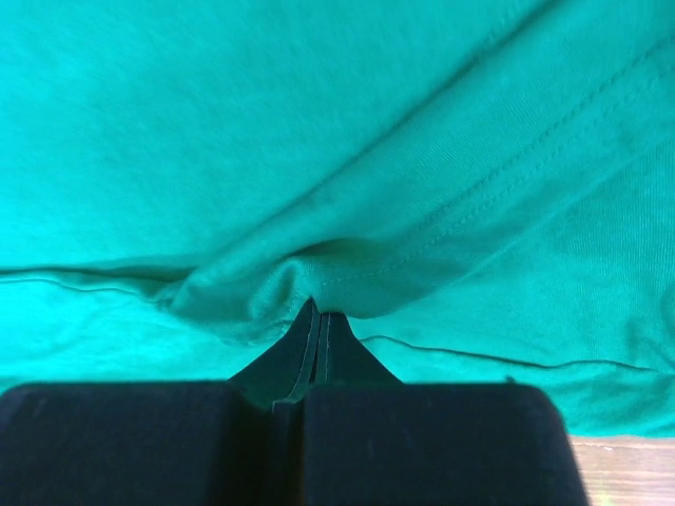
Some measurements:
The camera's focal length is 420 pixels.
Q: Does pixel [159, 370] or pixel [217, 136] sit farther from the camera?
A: Pixel [159, 370]
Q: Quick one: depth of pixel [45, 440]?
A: 1.2 in
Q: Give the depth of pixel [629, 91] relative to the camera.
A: 4.2 in
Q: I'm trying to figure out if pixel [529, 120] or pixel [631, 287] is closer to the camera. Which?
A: Pixel [529, 120]
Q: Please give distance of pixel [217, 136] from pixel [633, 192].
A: 5.1 in
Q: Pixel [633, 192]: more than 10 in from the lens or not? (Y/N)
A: N
